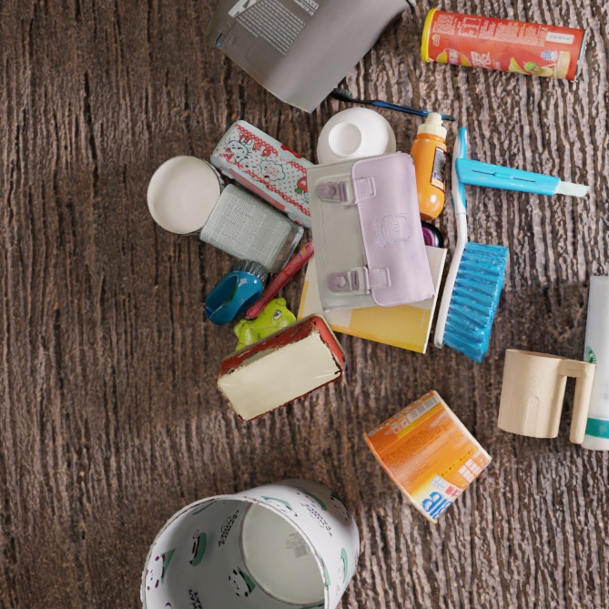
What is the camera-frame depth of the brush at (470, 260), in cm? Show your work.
Opposite edges: (464, 127), (441, 348)
Real span across the view ≈ 30.3 cm
Span in the image = sqrt((464 - 441)^2 + (348 - 127)^2) = 222 px
Focal length ≈ 840 px
Distance = focal length * real span / span in the image = 840 * 30.3 / 222 = 114.6 cm
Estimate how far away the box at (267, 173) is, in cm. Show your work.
Opposite edges: (210, 155), (310, 222)
Real span across the view ≈ 17.3 cm
Span in the image = sqrt((310 - 210)^2 + (222 - 155)^2) = 120 px
Distance = focal length * real span / span in the image = 840 * 17.3 / 120 = 121.1 cm
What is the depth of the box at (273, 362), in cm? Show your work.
Opposite edges: (223, 395), (338, 341)
Real span across the view ≈ 17.7 cm
Span in the image = sqrt((338 - 223)^2 + (395 - 341)^2) = 127 px
Distance = focal length * real span / span in the image = 840 * 17.7 / 127 = 117.1 cm
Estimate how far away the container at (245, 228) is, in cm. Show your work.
Opposite edges: (213, 208), (293, 252)
Real span across the view ≈ 13.0 cm
Span in the image = sqrt((293 - 213)^2 + (252 - 208)^2) = 91 px
Distance = focal length * real span / span in the image = 840 * 13.0 / 91 = 120.0 cm
